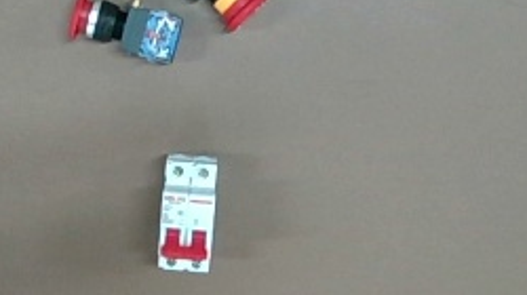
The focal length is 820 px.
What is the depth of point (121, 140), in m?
0.607
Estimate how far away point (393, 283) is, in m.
0.606
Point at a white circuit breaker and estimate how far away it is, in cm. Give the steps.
Position in the image: (192, 173)
Edge pixels: (184, 271), (191, 157)
Size in the image = √((191 - 184)² + (271 - 157)²) = 114 px
True size ≈ 7.6 cm
Distance = focal length · true size / size in the image = 820 · 7.6 / 114 = 54.7 cm
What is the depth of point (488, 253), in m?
0.602
